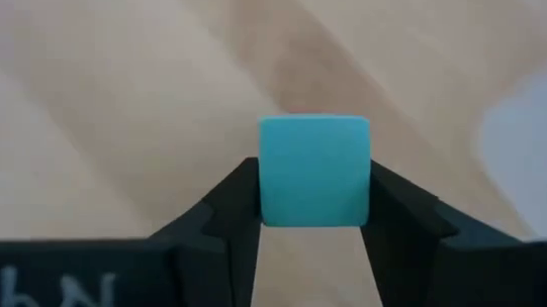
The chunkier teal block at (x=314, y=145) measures 3cm across.
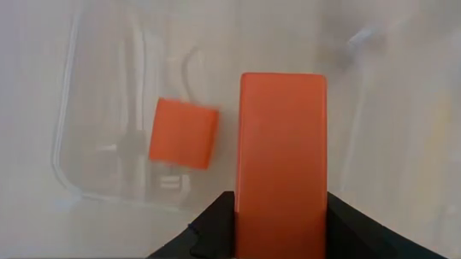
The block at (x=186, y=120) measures 3cm across.
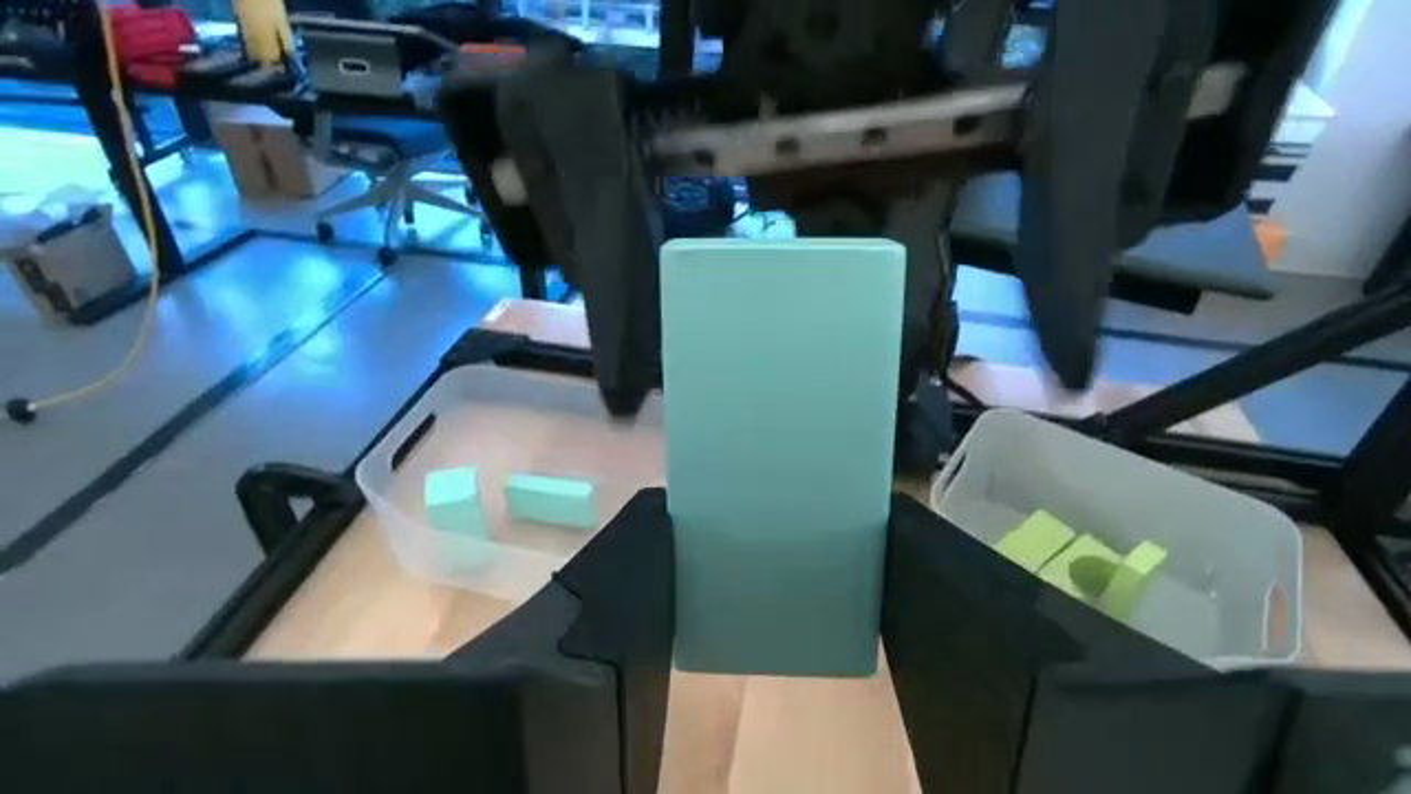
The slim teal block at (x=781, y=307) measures 3cm across.
